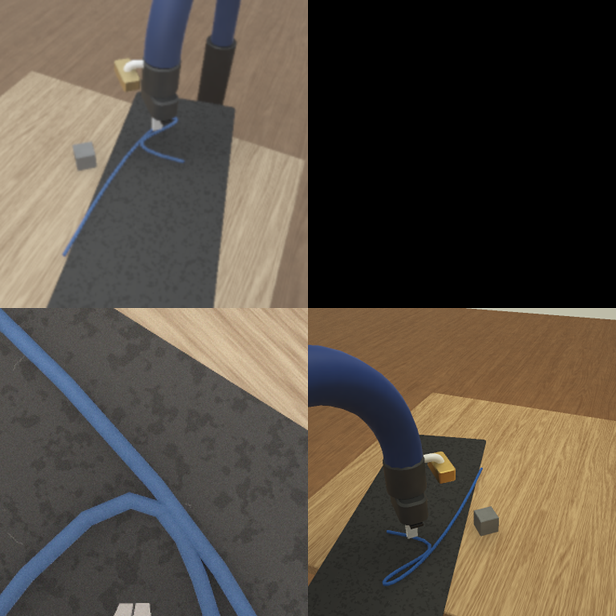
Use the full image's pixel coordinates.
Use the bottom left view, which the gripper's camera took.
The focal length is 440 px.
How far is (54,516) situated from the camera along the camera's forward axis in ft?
0.569

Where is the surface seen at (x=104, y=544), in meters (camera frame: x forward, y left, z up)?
(0.175, 0.019, -0.031)

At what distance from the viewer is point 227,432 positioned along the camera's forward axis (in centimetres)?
17.1

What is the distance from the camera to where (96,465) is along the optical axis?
0.564 feet

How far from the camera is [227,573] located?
0.170 meters

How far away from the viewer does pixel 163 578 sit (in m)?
0.176

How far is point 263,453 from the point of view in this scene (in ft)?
0.564

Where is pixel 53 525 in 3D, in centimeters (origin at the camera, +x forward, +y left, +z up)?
(17.4, 3.9, -2.4)

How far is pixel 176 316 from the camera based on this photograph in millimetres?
170

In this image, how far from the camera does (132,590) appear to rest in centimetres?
17.6

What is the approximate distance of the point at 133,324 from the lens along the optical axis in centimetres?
16.7
